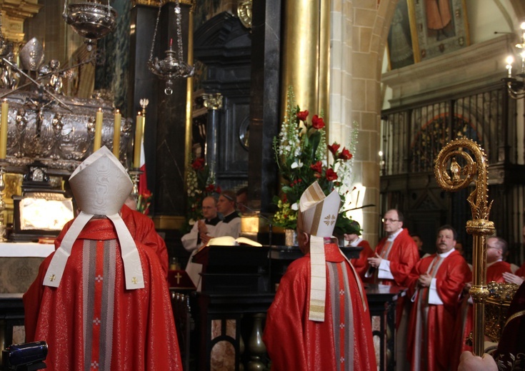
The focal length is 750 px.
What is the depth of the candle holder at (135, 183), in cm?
658.6
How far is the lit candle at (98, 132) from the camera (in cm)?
618.0
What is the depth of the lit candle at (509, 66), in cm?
832.0
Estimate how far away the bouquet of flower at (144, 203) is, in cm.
832.8
